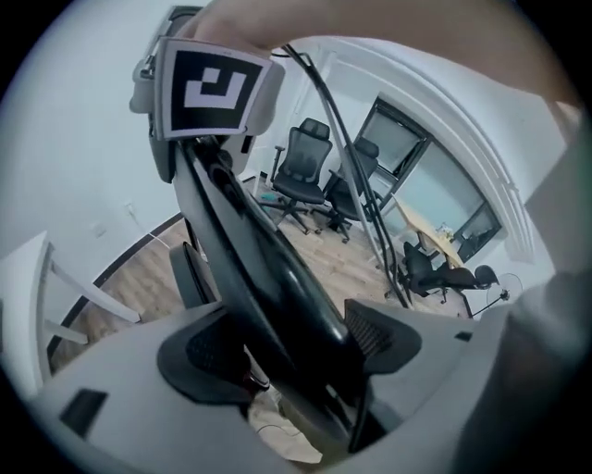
**Does the photo show a chair?**
yes

**Report the depth value at point x=334, y=186. I need it in meters. Number only.**
1.40

